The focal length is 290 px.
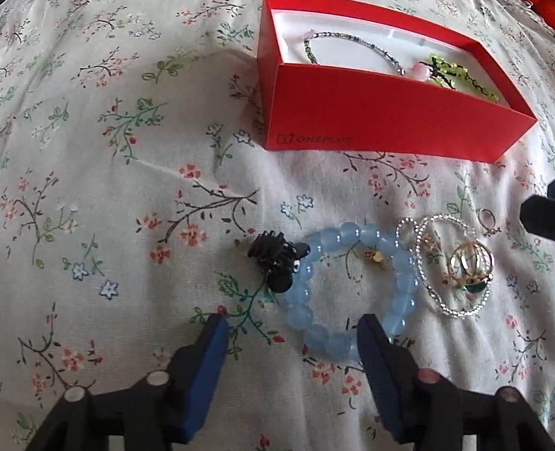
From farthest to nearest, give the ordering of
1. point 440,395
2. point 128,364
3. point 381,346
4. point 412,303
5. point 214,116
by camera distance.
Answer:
point 214,116 > point 412,303 > point 128,364 > point 381,346 > point 440,395

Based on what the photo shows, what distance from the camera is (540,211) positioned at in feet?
0.307

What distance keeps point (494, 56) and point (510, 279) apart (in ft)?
1.000

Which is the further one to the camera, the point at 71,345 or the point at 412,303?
the point at 412,303

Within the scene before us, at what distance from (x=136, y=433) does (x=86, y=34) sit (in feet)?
1.021

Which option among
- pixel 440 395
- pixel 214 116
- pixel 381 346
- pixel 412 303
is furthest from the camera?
pixel 214 116

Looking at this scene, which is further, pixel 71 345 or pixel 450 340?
pixel 450 340

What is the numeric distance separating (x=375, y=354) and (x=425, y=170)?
0.123 m

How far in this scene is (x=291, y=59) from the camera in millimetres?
138

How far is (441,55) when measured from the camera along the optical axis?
16.8 centimetres

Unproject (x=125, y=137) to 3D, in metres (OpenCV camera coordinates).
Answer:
(-0.088, -0.052, 0.149)

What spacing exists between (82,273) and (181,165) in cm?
7.5

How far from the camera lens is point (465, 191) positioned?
0.166 metres

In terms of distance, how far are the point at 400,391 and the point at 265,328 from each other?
0.067 meters

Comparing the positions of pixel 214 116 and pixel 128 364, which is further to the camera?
pixel 214 116

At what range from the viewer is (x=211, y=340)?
0.306ft

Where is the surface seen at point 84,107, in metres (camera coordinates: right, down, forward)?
(-0.132, -0.083, 0.158)

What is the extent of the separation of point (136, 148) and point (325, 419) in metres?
0.167

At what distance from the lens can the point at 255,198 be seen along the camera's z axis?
0.468 feet

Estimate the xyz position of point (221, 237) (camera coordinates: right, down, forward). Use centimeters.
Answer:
(-2.6, 0.5, 13.4)

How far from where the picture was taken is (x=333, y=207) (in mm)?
151

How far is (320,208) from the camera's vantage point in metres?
0.149

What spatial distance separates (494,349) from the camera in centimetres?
12.5
